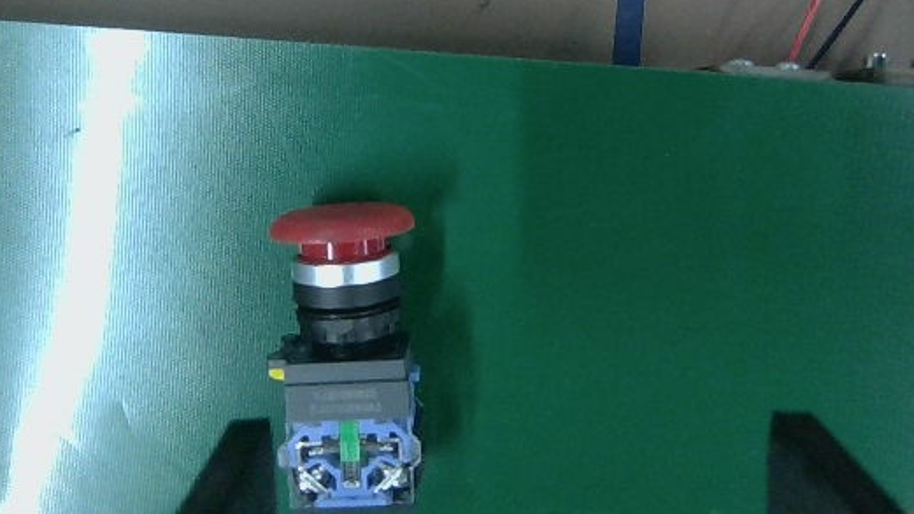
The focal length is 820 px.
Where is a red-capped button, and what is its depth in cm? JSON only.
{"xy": [337, 234], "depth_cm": 21.4}
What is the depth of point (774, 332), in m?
0.24
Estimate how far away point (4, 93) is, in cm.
24.3
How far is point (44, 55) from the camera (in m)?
0.24
